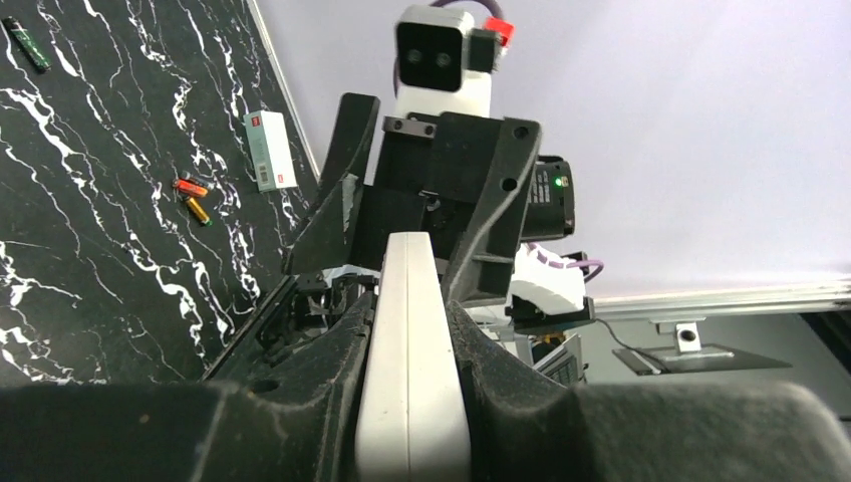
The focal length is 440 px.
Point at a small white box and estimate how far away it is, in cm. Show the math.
Pixel: (264, 123)
Edge pixels: (262, 111), (278, 188)
Size in pixels = sqrt((278 - 262)^2 + (188 - 111)^2) = 79 px
Actual size ≈ 11.2 cm
Distance from the camera = focal length * actual size / size in pixels = 440 * 11.2 / 79 = 62.4 cm
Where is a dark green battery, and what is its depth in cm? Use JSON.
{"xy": [33, 52], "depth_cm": 36.1}
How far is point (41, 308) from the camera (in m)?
0.350
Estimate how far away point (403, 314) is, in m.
0.105
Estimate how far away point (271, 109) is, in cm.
69.5
